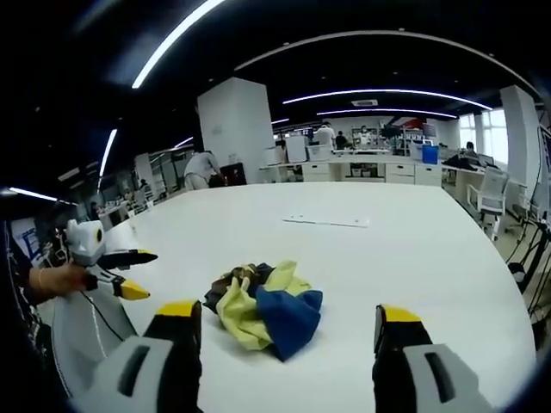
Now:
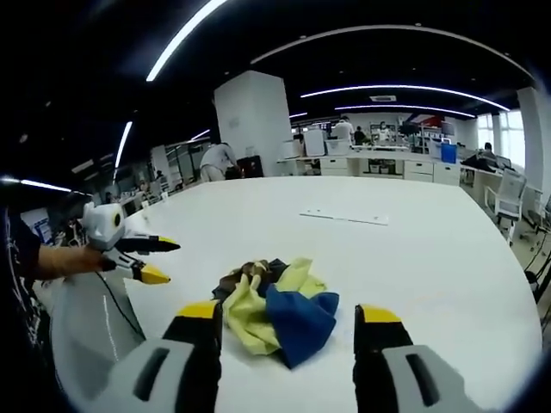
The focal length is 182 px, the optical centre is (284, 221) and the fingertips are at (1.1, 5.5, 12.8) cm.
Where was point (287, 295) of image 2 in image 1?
[276, 295]
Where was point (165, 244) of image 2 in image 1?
[145, 256]
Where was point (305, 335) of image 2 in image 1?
[293, 329]
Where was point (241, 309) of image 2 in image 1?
[234, 309]
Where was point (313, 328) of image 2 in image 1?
[301, 323]
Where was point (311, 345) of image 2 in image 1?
[299, 339]
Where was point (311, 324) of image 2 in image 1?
[298, 320]
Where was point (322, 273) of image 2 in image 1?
[306, 274]
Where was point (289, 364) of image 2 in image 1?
[281, 357]
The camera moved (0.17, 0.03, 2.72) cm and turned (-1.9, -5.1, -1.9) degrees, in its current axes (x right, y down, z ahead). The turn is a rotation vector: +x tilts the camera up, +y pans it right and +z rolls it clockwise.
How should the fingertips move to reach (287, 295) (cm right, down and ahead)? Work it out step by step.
Same point in image 1: (276, 295)
Lens distortion: small
Without the rotation = (276, 295) rotated by (1.9, 5.1, 1.9) degrees = (290, 288)
Disparity in y = 288 - 295 = -7 px, too small to triangulate
Depth by eye ≈ 22.1 cm
Right of the camera ≈ 0.4 cm
Down from the camera ≈ 9.7 cm
From the fingertips = (right, down, depth) - fingertips = (0.4, 9.7, 22.1) - (1.1, 5.5, 12.8) = (-0.7, 4.2, 9.3) cm
If I closed now, would that point be between the fingertips? no
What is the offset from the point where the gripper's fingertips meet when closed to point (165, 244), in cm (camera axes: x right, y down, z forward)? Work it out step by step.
Same point in image 1: (145, 256)
Lens distortion: too large to triangulate
Depth by eye ≈ 27.4 cm
Right of the camera ≈ -21.3 cm
Down from the camera ≈ 4.3 cm
From the fingertips = (right, down, depth) - fingertips = (-21.3, 4.3, 27.4) - (1.1, 5.5, 12.8) = (-22.4, -1.2, 14.6) cm
If I closed now, would that point be between the fingertips? no
